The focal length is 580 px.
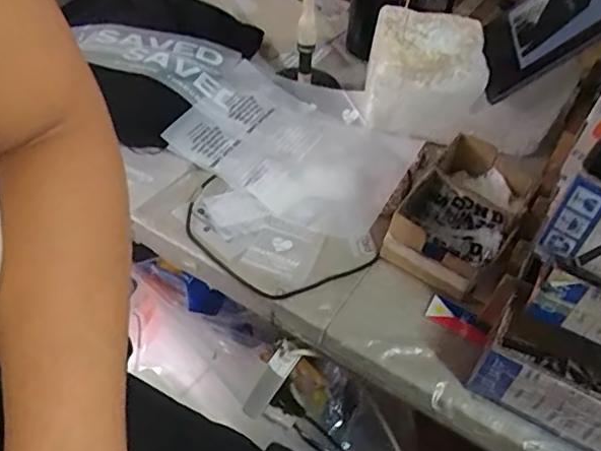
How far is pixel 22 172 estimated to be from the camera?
0.994ft

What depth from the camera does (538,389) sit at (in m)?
0.48

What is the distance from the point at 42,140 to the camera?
1.018 ft

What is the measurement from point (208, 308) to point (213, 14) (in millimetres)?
471

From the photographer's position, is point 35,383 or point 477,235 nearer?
point 35,383

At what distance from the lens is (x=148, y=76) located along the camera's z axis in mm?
743

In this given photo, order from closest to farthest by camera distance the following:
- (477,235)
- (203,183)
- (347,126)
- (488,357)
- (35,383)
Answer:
(35,383)
(488,357)
(477,235)
(203,183)
(347,126)

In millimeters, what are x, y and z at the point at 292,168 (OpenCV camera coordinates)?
(-10, -72, 734)

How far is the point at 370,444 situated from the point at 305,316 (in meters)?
0.31

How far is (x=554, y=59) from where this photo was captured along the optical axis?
628mm

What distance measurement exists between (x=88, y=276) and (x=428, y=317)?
37.7 cm

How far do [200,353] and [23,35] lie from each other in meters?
0.56

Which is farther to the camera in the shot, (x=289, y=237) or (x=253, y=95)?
(x=253, y=95)

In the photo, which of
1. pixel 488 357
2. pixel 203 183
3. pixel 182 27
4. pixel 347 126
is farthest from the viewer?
pixel 182 27

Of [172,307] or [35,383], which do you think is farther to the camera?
[172,307]

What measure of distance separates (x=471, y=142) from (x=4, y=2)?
54.2 cm

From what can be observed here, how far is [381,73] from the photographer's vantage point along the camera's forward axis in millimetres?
734

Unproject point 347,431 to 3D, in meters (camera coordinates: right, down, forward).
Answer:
(0.064, 0.277, 0.789)

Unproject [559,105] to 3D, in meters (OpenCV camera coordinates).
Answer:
(0.310, -0.144, 0.696)

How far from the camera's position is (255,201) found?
27.44 inches

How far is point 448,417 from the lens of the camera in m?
0.53

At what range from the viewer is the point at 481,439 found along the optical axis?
52.3 centimetres

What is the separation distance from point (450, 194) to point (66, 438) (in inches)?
19.33
